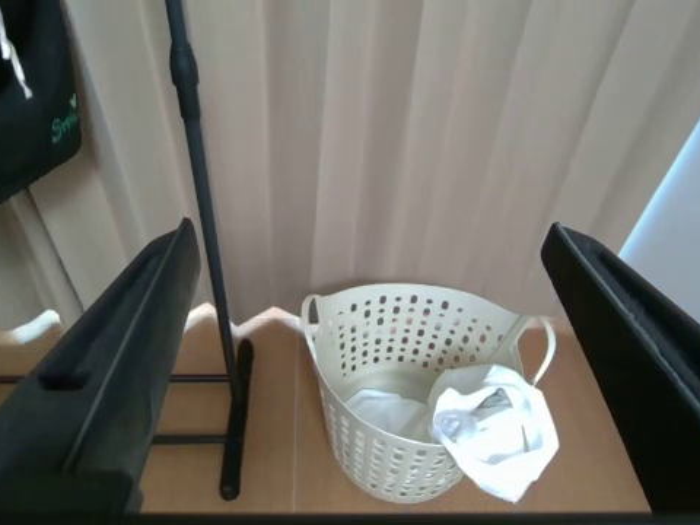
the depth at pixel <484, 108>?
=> 93.6 cm
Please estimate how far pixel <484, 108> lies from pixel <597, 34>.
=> 22.3 cm
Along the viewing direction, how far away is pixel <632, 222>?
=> 114.7 cm
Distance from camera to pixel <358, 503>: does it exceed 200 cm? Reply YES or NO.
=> NO
